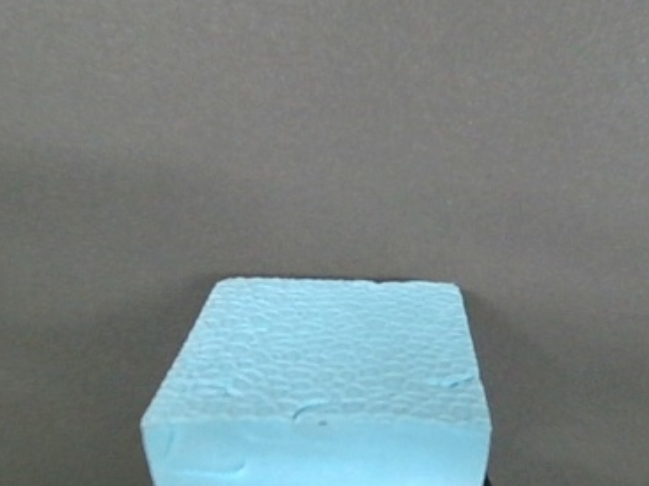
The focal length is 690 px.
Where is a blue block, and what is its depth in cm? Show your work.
Pixel: (314, 423)
Edge pixels: (151, 470), (484, 470)
Size in the image = 484 - 151 = 333 px
True size ≈ 5.8 cm
Distance = focal length * true size / size in the image = 690 * 5.8 / 333 = 12.0 cm
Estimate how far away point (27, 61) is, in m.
0.168
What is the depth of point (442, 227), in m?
0.177
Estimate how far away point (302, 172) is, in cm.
17.2
